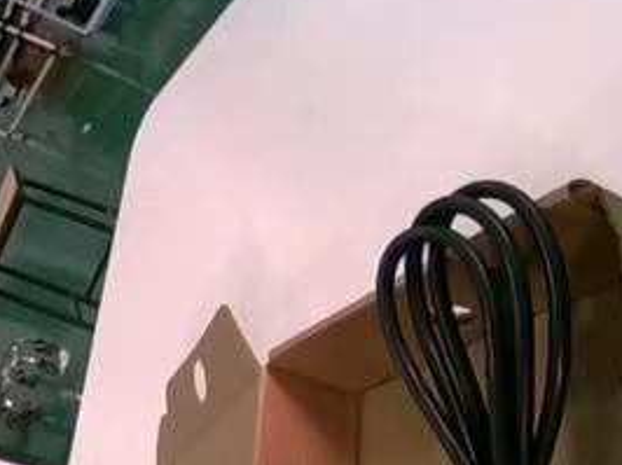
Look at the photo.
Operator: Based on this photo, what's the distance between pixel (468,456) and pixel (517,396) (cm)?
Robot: 2.4
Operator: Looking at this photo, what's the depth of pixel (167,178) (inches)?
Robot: 32.7
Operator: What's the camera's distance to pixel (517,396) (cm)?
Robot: 29.8
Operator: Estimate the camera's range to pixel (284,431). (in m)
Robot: 0.418
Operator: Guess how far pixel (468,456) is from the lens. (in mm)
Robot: 295
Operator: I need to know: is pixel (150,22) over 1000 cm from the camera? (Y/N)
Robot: N
